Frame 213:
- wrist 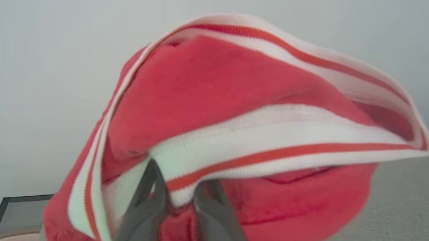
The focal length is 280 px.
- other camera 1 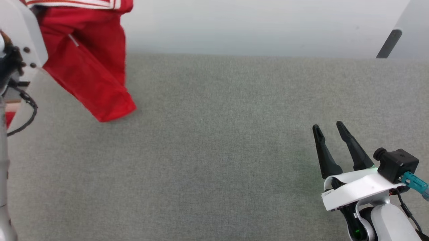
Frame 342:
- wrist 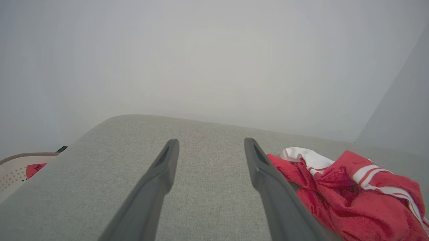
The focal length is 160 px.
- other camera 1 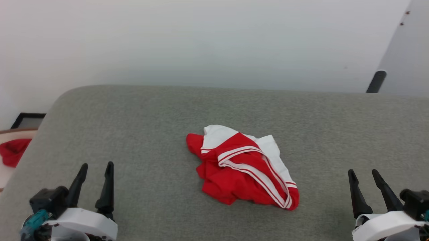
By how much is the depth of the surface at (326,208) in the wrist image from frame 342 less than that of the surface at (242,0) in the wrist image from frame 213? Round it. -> 19 centimeters.
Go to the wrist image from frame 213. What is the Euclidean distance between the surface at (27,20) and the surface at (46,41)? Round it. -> 4 centimeters.
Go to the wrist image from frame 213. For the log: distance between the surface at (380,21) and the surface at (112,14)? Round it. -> 43 centimeters.
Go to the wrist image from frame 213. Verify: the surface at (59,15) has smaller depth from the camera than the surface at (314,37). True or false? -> True.
